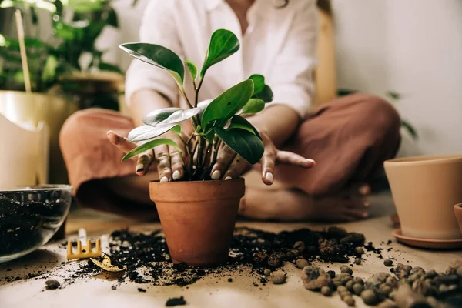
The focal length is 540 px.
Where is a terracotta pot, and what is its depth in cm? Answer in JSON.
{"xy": [198, 218], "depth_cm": 72.6}
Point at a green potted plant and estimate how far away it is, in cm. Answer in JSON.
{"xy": [212, 126], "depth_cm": 70.0}
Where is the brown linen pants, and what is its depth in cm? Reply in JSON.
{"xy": [318, 138], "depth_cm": 112.9}
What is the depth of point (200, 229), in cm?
73.0
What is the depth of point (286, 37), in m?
1.231
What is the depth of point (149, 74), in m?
1.044
